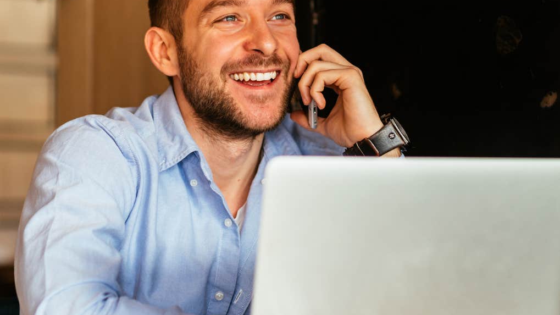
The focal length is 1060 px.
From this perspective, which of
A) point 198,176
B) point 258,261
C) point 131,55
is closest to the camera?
point 258,261

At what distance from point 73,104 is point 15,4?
246 inches

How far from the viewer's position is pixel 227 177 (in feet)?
6.64

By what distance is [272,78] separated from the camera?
6.53 ft

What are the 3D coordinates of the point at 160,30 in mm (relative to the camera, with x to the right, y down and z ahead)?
(-239, -253, 2099)

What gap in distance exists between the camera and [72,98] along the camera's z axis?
10.2ft

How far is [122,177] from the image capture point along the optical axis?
5.69 feet

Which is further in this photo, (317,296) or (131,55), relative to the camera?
(131,55)

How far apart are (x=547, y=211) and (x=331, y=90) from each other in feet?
3.61

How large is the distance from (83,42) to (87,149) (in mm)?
1383

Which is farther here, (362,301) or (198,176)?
(198,176)

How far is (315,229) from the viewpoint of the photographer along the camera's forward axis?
1.07 meters

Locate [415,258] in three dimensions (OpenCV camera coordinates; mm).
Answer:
(143, 106, 1125)

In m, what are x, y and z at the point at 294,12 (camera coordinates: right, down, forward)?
(0.03, -0.29, 2.15)

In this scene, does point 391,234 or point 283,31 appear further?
point 283,31

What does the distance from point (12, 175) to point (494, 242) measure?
325 inches

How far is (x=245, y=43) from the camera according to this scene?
1959 millimetres

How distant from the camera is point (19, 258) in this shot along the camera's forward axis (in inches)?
61.3

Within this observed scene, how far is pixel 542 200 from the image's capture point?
118cm

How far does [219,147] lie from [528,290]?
899 mm

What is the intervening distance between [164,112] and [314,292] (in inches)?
37.0

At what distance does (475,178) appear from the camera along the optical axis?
1131 mm

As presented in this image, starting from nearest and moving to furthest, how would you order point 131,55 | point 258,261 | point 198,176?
1. point 258,261
2. point 198,176
3. point 131,55
